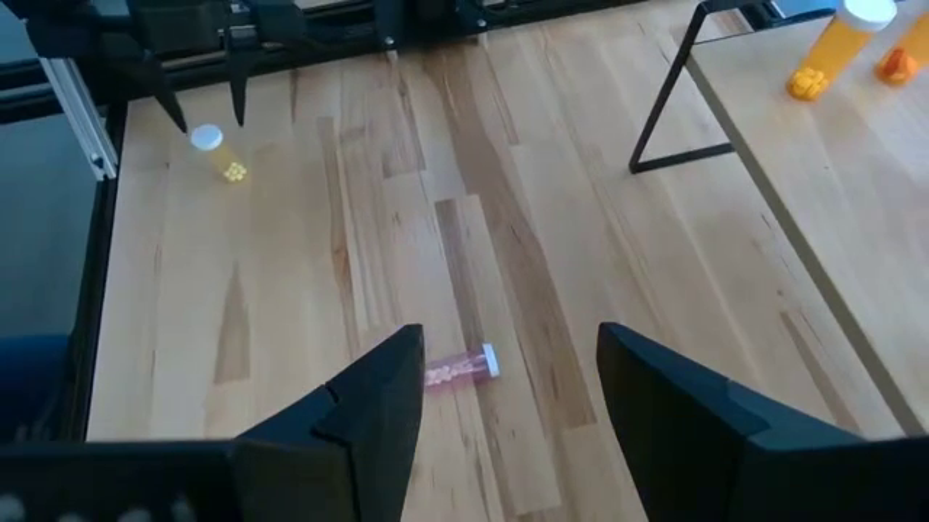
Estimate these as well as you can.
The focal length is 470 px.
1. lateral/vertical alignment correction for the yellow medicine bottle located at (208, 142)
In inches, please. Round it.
left by 10, up by 0
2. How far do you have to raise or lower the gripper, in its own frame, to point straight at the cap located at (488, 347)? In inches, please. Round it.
down by 6
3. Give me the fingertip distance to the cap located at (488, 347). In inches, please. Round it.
11
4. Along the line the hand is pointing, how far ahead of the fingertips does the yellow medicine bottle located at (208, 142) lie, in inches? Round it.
13
